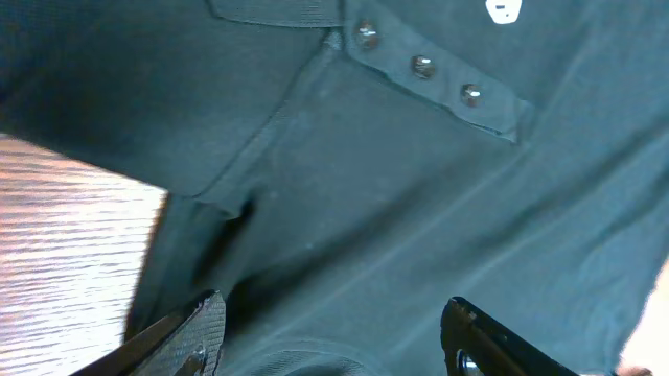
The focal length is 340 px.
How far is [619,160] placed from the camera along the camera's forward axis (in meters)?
0.295

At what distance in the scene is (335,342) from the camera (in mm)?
203

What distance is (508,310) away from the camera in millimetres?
282

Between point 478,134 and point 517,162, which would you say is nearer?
point 478,134

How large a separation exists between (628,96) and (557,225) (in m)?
0.119

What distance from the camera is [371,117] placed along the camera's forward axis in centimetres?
17.2

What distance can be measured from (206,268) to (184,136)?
6.1cm

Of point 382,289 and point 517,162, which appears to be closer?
point 382,289

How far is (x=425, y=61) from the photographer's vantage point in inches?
6.96

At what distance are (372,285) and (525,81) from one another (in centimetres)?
16.0

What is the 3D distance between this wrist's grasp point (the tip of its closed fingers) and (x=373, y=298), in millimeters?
120

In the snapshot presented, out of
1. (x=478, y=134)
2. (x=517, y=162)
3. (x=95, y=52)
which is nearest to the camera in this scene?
(x=95, y=52)

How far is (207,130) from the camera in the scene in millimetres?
139

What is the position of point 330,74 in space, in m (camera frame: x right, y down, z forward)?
(-0.002, -0.052, 0.156)

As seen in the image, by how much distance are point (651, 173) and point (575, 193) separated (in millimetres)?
126

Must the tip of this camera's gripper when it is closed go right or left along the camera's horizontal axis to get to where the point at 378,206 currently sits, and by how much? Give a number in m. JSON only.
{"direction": "right", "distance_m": 0.025}

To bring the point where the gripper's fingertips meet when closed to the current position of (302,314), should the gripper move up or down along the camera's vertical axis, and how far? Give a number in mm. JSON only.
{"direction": "down", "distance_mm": 36}

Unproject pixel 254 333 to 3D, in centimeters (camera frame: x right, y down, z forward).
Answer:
(-4.2, 7.5, 17.6)

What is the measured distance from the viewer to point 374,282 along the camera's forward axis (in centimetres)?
20.4

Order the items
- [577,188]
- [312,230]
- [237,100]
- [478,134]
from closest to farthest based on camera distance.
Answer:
1. [237,100]
2. [312,230]
3. [478,134]
4. [577,188]

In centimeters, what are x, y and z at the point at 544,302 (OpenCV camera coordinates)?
(18.9, 10.3, 30.5)

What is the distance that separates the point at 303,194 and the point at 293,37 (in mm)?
71

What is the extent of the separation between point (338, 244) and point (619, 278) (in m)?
0.363

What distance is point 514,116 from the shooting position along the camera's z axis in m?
0.219

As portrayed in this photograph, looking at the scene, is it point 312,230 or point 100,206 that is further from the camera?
point 312,230

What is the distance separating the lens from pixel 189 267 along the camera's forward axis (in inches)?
5.95

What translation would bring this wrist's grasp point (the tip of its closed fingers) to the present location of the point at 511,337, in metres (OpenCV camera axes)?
(0.036, -0.004, -0.028)
